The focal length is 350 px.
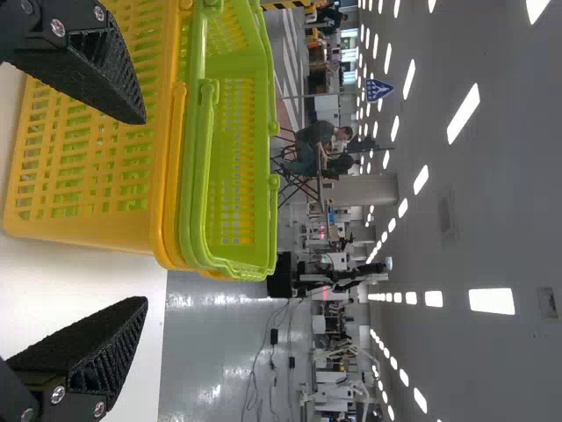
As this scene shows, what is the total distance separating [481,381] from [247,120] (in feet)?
17.088

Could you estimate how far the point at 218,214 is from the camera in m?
0.497

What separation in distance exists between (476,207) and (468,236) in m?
0.484

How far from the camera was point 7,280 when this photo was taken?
0.989ft

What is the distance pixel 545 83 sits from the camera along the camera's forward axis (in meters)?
2.877

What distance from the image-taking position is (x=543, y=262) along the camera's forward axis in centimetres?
300.2

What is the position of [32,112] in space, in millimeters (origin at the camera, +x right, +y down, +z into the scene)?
(-236, -90, 320)

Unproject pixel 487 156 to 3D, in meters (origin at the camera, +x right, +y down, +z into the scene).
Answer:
(2.361, -0.617, 3.998)

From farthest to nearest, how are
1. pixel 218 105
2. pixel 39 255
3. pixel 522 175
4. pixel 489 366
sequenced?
pixel 489 366 → pixel 522 175 → pixel 218 105 → pixel 39 255

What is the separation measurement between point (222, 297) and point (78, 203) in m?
2.733

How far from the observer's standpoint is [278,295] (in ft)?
14.497

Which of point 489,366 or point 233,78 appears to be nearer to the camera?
point 233,78

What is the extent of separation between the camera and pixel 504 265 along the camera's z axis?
3.727 m

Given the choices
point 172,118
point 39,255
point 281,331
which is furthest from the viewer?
point 281,331

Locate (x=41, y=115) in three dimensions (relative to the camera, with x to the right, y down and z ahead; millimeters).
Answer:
(-226, -87, 319)

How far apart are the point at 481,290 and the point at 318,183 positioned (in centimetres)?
246.3

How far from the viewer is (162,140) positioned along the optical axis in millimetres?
259

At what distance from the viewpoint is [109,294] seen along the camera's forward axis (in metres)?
0.431

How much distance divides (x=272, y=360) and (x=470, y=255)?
300.3cm

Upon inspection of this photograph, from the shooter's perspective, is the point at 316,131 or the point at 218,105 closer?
the point at 218,105

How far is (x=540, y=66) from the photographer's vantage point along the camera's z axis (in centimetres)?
293.6

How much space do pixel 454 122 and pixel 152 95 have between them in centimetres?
541.3

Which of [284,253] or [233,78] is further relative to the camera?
[284,253]
